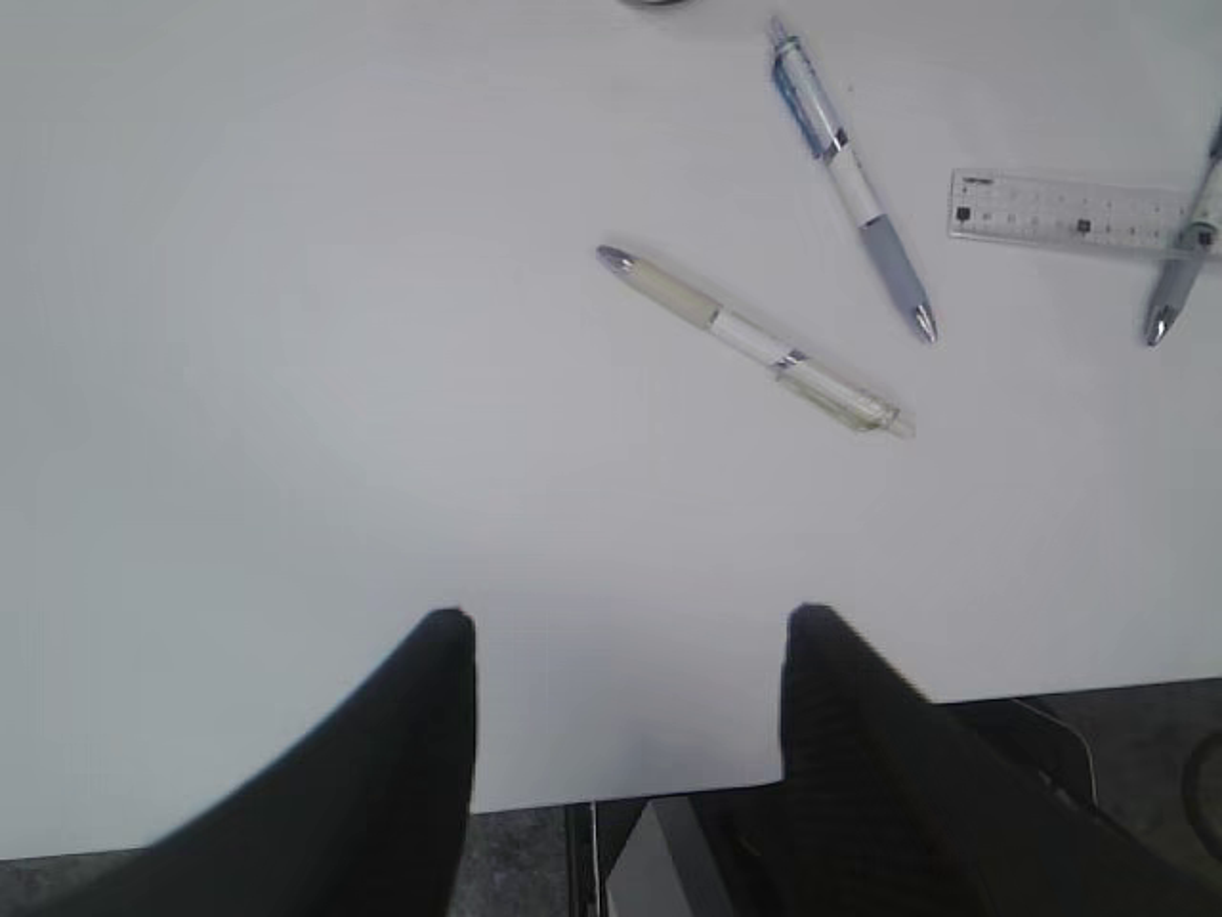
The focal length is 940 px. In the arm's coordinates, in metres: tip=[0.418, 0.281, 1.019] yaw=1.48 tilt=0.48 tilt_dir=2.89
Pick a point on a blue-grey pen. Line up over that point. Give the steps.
Blue-grey pen: at (795, 77)
Where the gripper would land: (567, 572)
Error right in the picture ≈ 0.090 m
Error up in the picture ≈ 0.201 m
Picture right, in the arm's axes = (cos(yaw), sin(yaw)) = (cos(1.48), sin(1.48)) = (0.091, 0.996)
Picture up, in the arm's axes = (-sin(yaw), cos(yaw)) = (-0.996, 0.091)
Move = error right * picture right + error up * picture up = 0.090 * (0.091, 0.996) + 0.201 * (-0.996, 0.091) = (-0.192, 0.108) m
New position = tip + move = (0.418, 0.281) + (-0.192, 0.108) = (0.226, 0.389) m
Length of the move = sqrt((-0.192)^2 + 0.108^2) = 0.220 m
Lined up already (within 0.02 m)? 0.220 >= 0.02, so no
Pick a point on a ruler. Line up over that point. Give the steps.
Ruler: at (995, 205)
Where the gripper would land: (567, 572)
Error right in the picture ≈ 0.178 m
Error up in the picture ≈ 0.154 m
Picture right, in the arm's axes = (cos(yaw), sin(yaw)) = (cos(1.48), sin(1.48)) = (0.091, 0.996)
Picture up, in the arm's axes = (-sin(yaw), cos(yaw)) = (-0.996, 0.091)
Move = error right * picture right + error up * picture up = 0.178 * (0.091, 0.996) + 0.154 * (-0.996, 0.091) = (-0.137, 0.191) m
New position = tip + move = (0.418, 0.281) + (-0.137, 0.191) = (0.281, 0.472) m
Length of the move = sqrt((-0.137)^2 + 0.191^2) = 0.235 m
Lined up already (within 0.02 m)? 0.235 >= 0.02, so no
